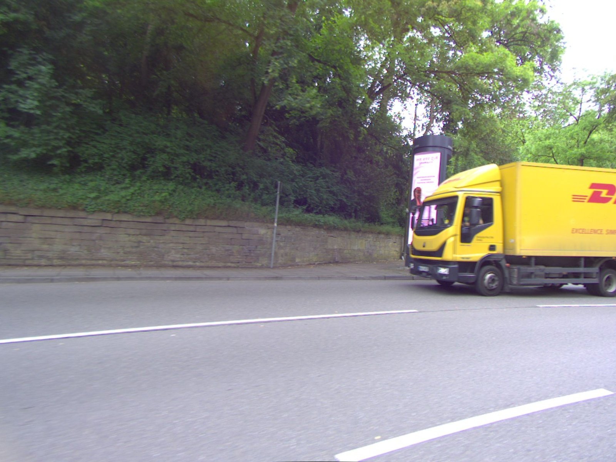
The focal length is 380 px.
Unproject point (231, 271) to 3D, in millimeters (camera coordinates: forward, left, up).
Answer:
(10310, 2051, -1049)

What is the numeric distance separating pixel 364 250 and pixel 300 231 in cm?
458

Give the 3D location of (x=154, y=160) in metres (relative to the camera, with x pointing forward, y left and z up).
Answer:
(12.81, 5.08, 2.24)

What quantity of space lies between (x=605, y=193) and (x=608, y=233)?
40.0 inches

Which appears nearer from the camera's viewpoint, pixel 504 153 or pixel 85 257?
pixel 85 257

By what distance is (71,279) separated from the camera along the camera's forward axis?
8.37 meters

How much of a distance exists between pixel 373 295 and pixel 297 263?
5.94 meters

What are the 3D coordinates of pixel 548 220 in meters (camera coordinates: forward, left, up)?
(9.30, -6.04, 0.26)

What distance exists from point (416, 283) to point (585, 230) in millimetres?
4523

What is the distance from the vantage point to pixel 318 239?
15.4 meters

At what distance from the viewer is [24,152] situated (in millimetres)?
10834

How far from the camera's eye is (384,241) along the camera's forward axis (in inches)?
773

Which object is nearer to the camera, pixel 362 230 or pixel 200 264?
pixel 200 264

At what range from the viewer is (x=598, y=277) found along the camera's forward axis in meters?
9.59

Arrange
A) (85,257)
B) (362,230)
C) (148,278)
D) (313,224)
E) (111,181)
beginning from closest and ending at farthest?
1. (148,278)
2. (85,257)
3. (111,181)
4. (313,224)
5. (362,230)

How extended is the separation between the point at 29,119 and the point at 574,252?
49.7 feet

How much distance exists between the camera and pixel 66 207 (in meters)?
11.0

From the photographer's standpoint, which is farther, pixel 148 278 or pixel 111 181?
pixel 111 181

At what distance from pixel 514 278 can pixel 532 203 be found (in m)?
1.87

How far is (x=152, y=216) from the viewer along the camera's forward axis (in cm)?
1194

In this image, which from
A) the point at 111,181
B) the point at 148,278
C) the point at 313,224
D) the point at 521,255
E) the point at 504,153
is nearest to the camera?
the point at 148,278

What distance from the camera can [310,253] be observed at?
14978 mm

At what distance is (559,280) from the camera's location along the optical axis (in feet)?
31.7
